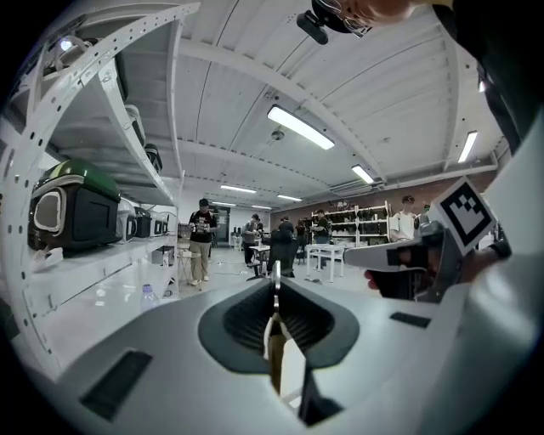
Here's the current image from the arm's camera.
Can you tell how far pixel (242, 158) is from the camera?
104.9 in

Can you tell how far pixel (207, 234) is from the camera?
88.1 in

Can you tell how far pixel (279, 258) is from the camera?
70.3 in

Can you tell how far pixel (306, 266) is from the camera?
141.9 in

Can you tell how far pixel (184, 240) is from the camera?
156.2 in

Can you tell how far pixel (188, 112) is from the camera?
54.0 in

